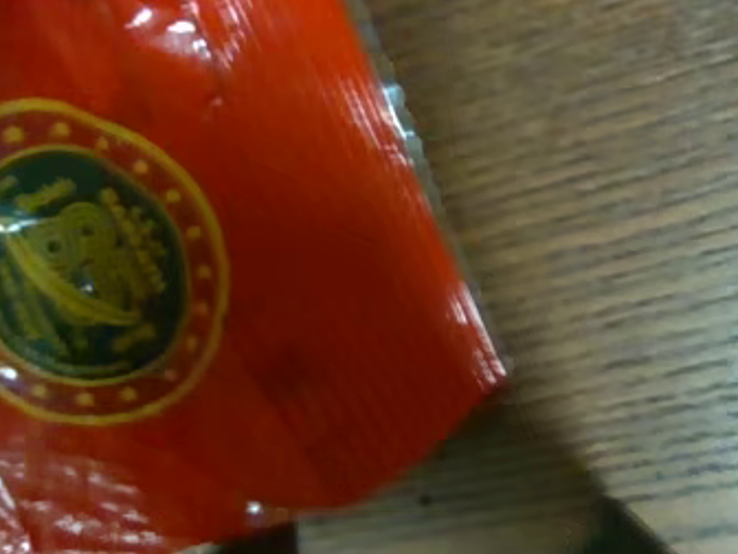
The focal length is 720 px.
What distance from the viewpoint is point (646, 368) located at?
0.087 m

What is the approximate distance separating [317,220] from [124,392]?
2.7cm

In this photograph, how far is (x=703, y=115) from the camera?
76 millimetres

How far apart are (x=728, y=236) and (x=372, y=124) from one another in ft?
0.142

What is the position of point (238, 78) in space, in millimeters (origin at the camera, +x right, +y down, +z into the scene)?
(-13, -20, 72)

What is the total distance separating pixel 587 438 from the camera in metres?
0.091

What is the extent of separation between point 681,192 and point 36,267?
0.229ft

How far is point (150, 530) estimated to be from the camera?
8.0 centimetres

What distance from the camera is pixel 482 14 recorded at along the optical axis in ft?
0.254

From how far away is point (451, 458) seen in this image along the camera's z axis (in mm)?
95

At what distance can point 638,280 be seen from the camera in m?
0.083

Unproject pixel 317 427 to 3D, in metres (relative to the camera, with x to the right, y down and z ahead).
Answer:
(-0.005, 0.016, 0.079)

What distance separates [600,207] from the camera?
82mm

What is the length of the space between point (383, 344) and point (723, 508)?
2.08 inches

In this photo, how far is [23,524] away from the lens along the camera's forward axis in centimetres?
8.0

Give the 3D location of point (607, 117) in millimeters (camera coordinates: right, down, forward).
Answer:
(27, -18, 78)

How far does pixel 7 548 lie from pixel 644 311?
0.077m

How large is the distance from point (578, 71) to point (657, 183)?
1.6 centimetres
